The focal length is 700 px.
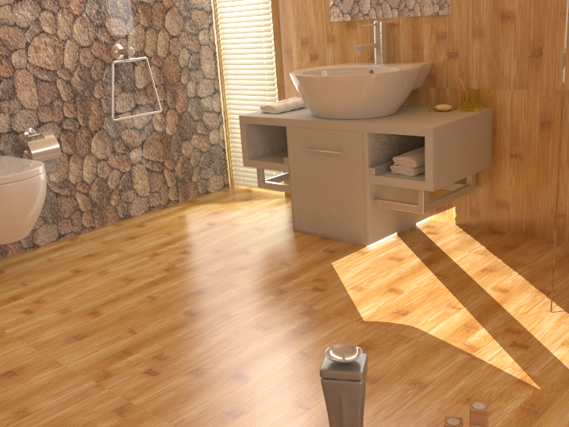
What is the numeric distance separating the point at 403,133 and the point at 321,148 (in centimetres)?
46

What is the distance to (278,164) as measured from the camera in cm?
353

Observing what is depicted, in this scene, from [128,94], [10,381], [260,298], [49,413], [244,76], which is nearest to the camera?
[49,413]

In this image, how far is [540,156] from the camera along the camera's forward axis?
3127 mm

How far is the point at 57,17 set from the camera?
351cm

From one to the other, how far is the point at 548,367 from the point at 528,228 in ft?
4.08

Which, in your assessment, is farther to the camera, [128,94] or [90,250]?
[128,94]

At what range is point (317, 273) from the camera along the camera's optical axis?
299 centimetres

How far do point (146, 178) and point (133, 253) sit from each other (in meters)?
0.75

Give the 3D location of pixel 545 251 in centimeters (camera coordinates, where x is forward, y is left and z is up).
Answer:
(305, -111, -16)

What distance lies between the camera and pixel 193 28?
4145 millimetres

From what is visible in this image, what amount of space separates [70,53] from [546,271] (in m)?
2.49

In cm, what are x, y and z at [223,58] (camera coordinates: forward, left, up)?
(433, 37, 95)

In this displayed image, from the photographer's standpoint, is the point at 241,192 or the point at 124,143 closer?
the point at 124,143

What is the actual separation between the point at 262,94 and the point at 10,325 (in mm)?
2111

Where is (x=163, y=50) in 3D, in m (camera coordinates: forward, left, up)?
(4.01, 0.69, 0.93)

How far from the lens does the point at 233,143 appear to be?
444 cm

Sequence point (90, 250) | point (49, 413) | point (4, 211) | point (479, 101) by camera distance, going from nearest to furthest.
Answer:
point (49, 413), point (4, 211), point (479, 101), point (90, 250)

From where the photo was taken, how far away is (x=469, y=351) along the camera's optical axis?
224 centimetres

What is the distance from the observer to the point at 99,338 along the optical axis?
251 cm

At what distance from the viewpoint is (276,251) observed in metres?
3.30

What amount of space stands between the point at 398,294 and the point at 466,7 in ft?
4.46
